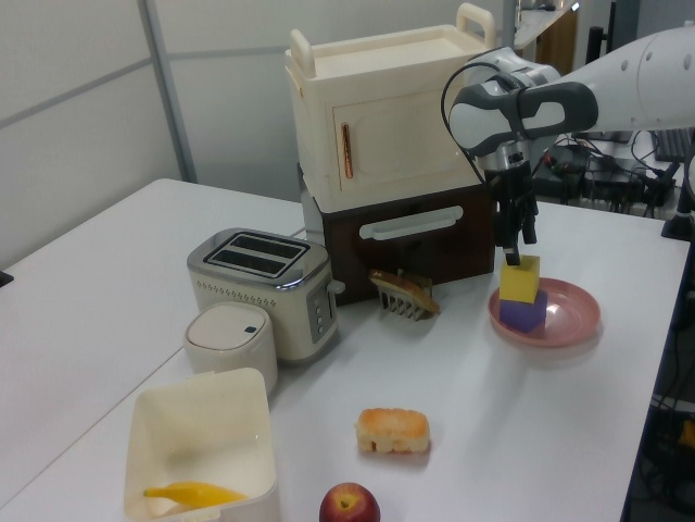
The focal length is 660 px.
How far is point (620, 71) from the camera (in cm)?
74.9
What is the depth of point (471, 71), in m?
1.027
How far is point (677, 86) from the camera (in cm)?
68.8
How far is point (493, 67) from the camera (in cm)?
100.7
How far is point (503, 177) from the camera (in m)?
1.080
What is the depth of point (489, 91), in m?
0.921
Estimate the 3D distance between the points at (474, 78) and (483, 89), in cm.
10.9
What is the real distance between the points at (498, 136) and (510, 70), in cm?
14.3
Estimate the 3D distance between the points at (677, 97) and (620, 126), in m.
0.092
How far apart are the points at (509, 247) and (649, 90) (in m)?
0.423
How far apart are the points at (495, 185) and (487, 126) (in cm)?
19.9
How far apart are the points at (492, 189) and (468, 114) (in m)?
0.209
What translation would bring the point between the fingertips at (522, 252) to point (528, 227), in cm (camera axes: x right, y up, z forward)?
1.6, 4.5, 2.2
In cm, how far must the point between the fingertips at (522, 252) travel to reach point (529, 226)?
5.4
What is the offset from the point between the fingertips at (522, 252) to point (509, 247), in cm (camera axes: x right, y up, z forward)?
-3.7, 0.8, -5.6
